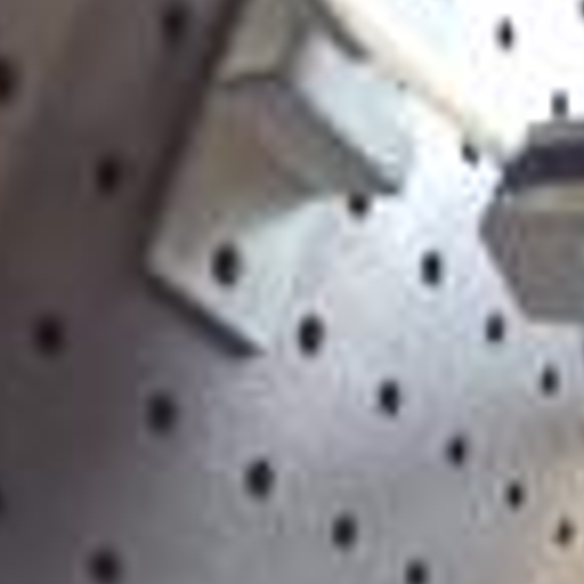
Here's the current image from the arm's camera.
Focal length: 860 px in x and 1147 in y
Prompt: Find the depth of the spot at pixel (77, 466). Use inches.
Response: 5.9 inches.

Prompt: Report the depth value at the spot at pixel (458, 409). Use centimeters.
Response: 20.0 centimeters.

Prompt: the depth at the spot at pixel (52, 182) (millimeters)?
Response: 144 millimeters.

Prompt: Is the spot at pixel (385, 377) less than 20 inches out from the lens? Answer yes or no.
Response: Yes.

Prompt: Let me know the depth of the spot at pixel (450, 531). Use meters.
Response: 0.202 meters.

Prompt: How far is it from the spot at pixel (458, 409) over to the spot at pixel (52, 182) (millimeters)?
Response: 105 millimeters.

